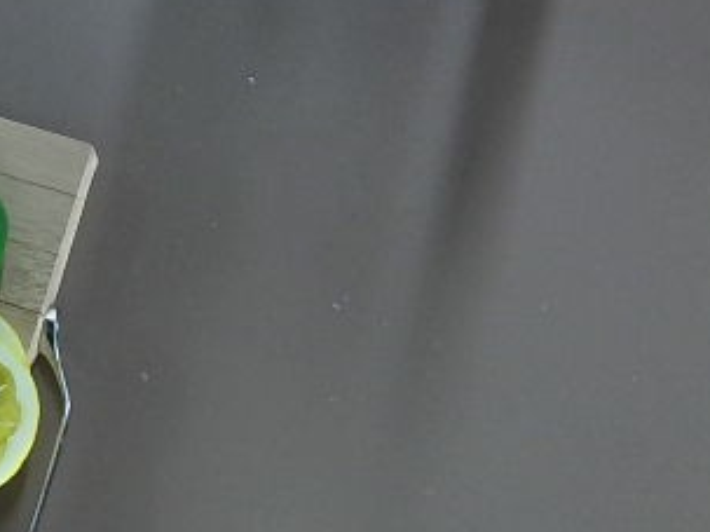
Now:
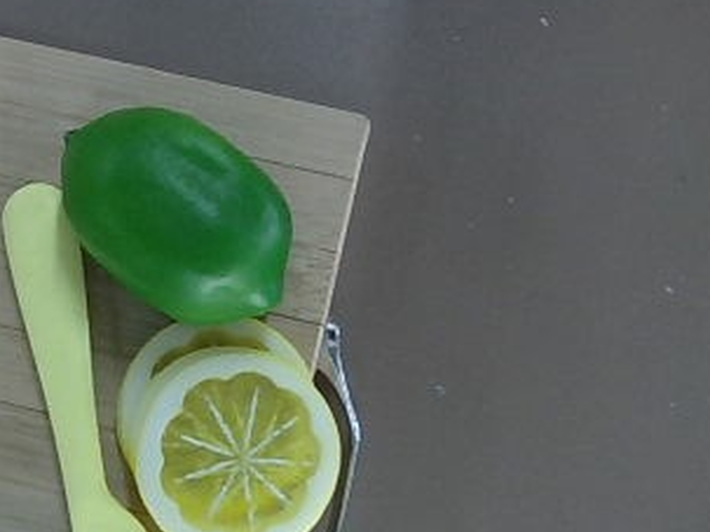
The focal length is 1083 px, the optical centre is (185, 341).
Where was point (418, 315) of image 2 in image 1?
[129, 312]
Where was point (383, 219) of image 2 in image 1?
[106, 231]
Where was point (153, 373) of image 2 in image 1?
out of view
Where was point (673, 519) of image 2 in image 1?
[324, 494]
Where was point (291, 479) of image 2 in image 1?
out of view
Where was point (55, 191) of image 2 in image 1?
out of view
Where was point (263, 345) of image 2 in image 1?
out of view
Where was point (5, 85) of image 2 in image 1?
out of view
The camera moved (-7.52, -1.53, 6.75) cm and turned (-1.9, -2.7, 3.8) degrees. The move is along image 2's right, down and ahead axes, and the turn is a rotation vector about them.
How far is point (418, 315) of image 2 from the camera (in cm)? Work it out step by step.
Match in image 1: (129, 312)
Lens distortion: small
With the camera's turn undone = (129, 312) rotated by (1.9, 2.7, -3.8) degrees = (177, 278)
Shift in x = 177 - 418 = -241 px
Pixels from centre = 177 - 185 = -8 px
Depth = (focal length * move right - pixels from centre * move ahead) / shift = (1083 * (-7.52) - (-8) * 6.75) / (-241) = (-8144.16 - (-54)) / (-241) = -8090.16 / (-241) = 33.6 cm
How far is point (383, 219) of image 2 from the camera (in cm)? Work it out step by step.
Match in image 1: (106, 231)
Lens distortion: small
With the camera's turn undone = (106, 231) rotated by (1.9, 2.7, -3.8) degrees = (149, 199)
Shift in x = 149 - 383 = -234 px
Pixels from centre = 149 - 185 = -36 px
Depth = (focal length * move right - pixels from centre * move ahead) / shift = (1083 * (-7.52) - (-36) * 6.75) / (-234) = (-8144.16 - (-243)) / (-234) = -7901.16 / (-234) = 33.8 cm
